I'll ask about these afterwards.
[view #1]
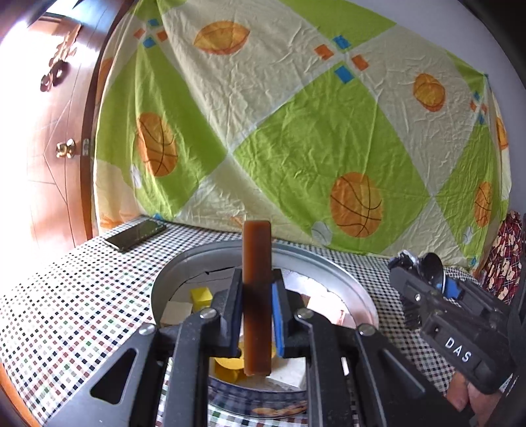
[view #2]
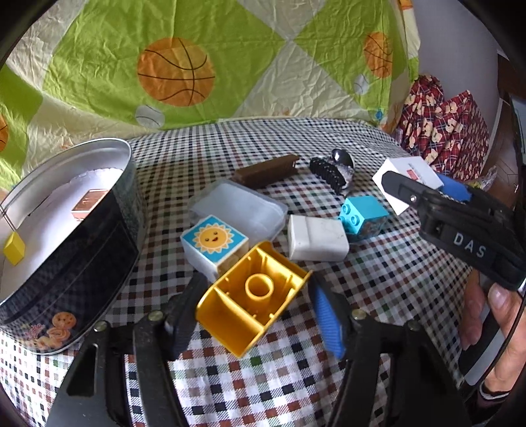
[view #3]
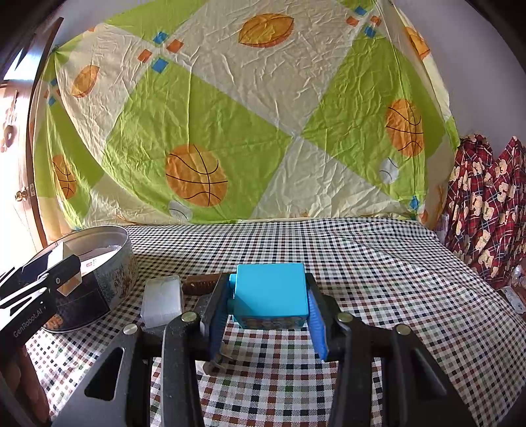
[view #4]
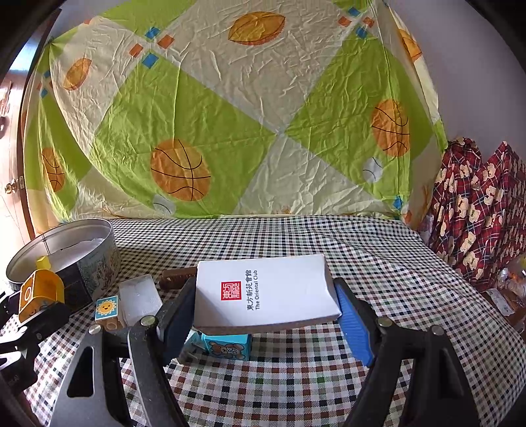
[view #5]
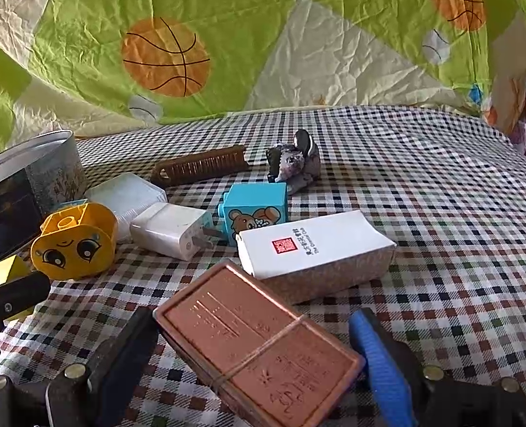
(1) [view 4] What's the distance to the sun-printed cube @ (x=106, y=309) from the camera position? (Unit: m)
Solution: 0.159
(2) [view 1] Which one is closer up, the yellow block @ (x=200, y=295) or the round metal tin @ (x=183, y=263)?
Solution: yellow block
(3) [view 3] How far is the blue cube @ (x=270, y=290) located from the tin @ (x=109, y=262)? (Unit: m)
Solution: 0.242
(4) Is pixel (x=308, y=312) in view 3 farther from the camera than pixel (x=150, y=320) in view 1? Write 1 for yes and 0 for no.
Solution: 0
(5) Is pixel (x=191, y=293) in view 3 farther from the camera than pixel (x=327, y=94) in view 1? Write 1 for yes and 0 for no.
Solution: 0
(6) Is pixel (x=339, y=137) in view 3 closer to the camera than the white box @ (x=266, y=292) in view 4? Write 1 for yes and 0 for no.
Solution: 0
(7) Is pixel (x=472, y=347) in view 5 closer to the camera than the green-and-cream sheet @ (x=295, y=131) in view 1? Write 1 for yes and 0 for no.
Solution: 1
